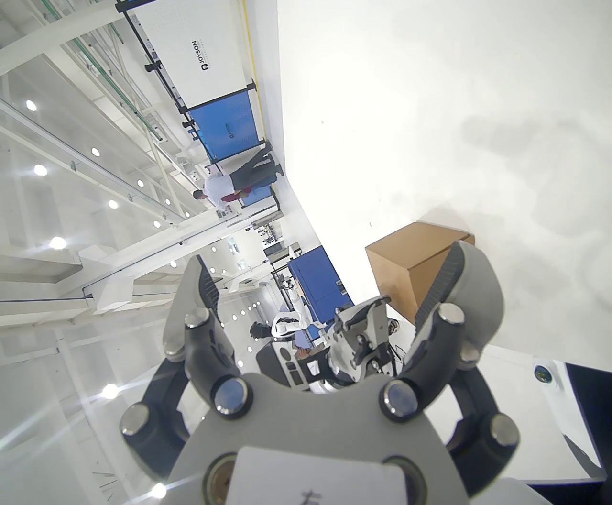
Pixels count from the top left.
Q1. Could you figure out which of the surface at (477, 88) and the surface at (265, 304) is farther away?
[a] the surface at (265, 304)
[b] the surface at (477, 88)
A1. [a]

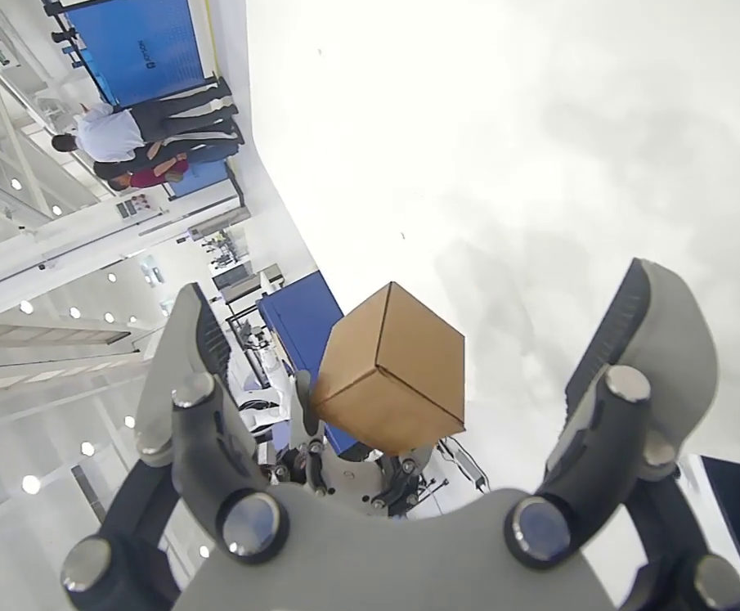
Q2. Could you figure out which of the surface at (603, 114) and the surface at (673, 380) is farther away?
[a] the surface at (673, 380)
[b] the surface at (603, 114)
A2. [b]

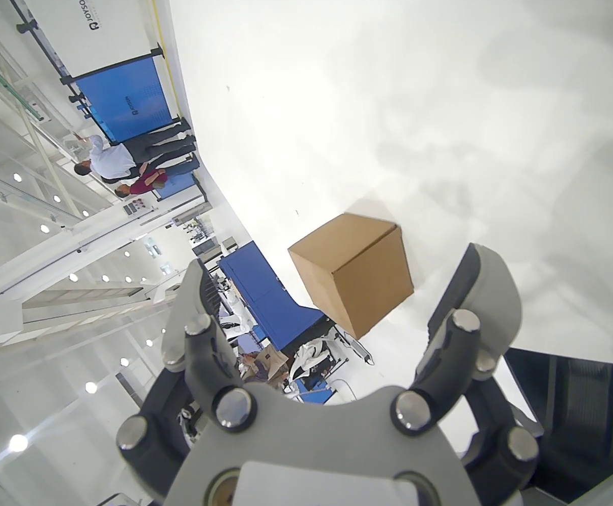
Q3. Could you figure out which of the surface at (97, 455) and the surface at (441, 168) is farther away?
[a] the surface at (441, 168)
[b] the surface at (97, 455)
A3. [b]

